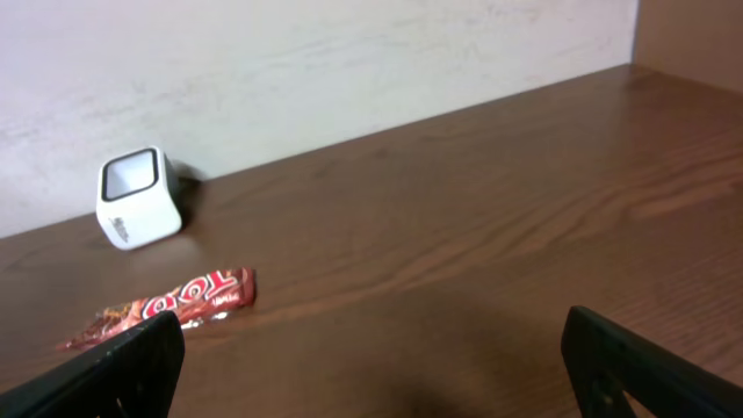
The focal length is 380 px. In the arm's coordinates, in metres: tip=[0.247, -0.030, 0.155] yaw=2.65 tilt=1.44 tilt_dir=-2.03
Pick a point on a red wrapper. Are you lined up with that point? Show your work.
Red wrapper: at (217, 292)
Where the gripper would land if lowered vertically: below the image
Gap right in the image ≈ -0.172 m
Gap up in the image ≈ 0.184 m
Image right, in the arm's axes = (cos(yaw), sin(yaw)) = (cos(2.65), sin(2.65)) = (-0.882, 0.472)
Image up, in the arm's axes = (-sin(yaw), cos(yaw)) = (-0.472, -0.882)
Move = gap right * image right + gap up * image up = -0.172 * (-0.882, 0.472) + 0.184 * (-0.472, -0.882) = (0.065, -0.243) m
New position = tip + move = (0.247, -0.030) + (0.065, -0.243) = (0.312, -0.273) m
Length of the move = sqrt(0.065^2 + (-0.243)^2) = 0.252 m
Lined up (within 0.02 m)? 0.252 >= 0.02, so no
